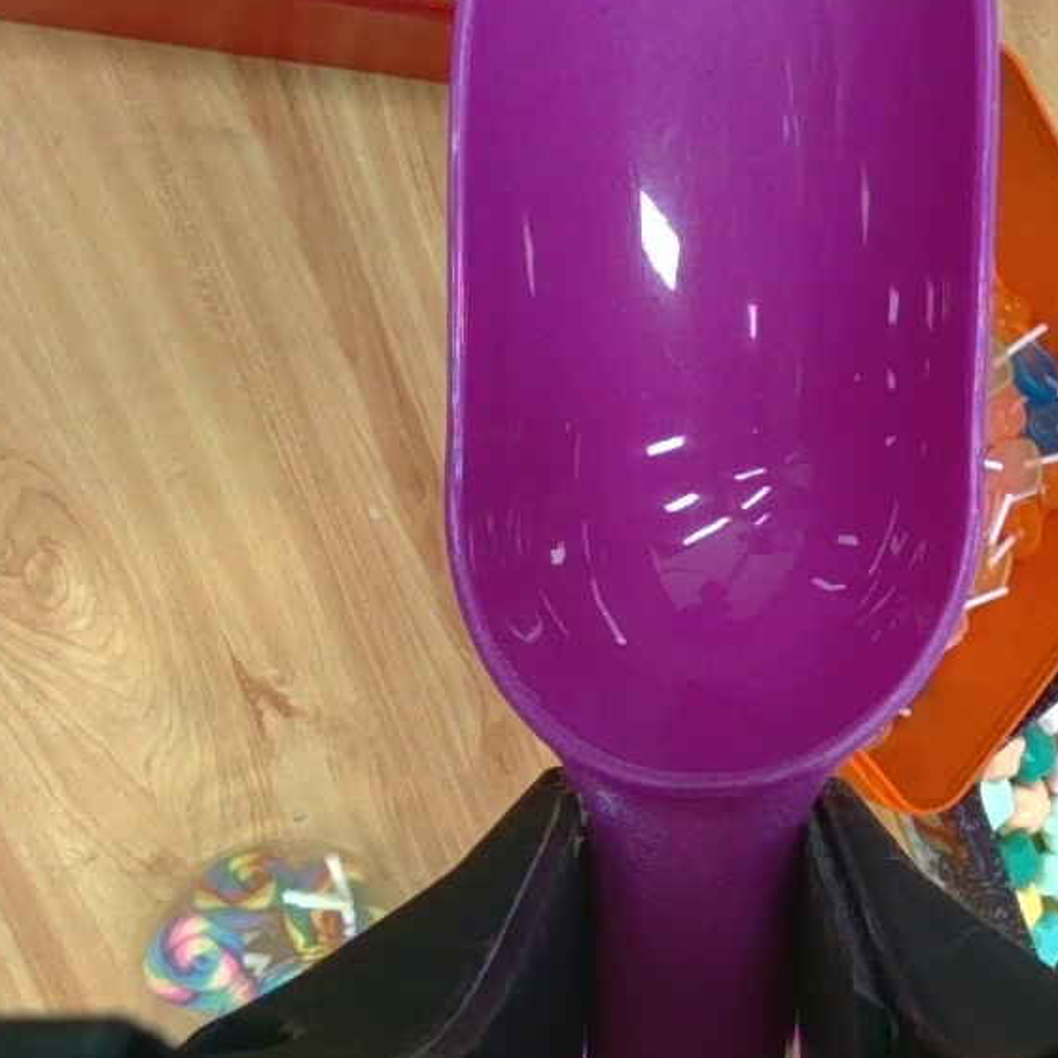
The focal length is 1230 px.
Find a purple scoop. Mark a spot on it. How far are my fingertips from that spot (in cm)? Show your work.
Where the fingertips would meet: pixel (681, 797), depth ≈ 14.9 cm
Purple scoop: pixel (720, 379), depth ≈ 11.3 cm
Ahead = object depth − fingertip depth = 11.3 − 14.9 = -3.6 cm
Right of the fingertips ≈ 0.4 cm
Down from the fingertips ≈ -4.3 cm
Total distance = √(ahead² + right² + down²) = √((-3.6)² + 0.4² + (-4.3)²) = 5.6 cm
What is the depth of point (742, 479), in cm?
11.4
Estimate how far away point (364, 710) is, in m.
0.356
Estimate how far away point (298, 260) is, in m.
0.325
